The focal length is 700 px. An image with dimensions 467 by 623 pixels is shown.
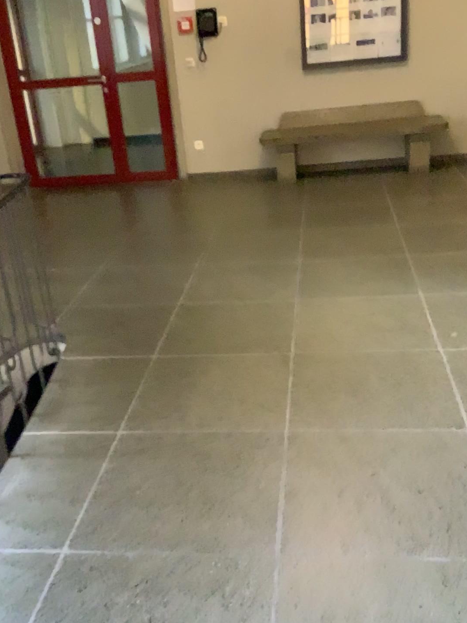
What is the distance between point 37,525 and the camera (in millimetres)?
2387

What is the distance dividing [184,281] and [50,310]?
3.93ft

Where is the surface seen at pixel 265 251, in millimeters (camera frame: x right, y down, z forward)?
(224, -414, 4833)

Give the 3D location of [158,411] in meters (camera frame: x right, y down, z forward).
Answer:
(-0.32, 0.43, 3.01)

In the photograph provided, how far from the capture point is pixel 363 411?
9.42ft

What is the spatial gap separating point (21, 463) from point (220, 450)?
776 mm

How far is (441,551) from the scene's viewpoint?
6.97 feet

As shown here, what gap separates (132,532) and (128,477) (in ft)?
1.00

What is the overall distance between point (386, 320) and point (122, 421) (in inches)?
58.8

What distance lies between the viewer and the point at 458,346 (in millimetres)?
3316

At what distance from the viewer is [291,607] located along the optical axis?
1984 mm

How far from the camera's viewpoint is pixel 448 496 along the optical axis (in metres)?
2.35

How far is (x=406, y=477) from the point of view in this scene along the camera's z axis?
246 cm

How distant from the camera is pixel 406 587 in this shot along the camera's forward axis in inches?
79.2

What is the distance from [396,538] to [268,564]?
40 cm

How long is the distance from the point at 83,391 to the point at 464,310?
1.99 meters

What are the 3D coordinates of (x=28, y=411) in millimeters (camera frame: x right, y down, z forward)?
(-892, 434, 3032)

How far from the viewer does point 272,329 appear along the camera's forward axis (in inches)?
145
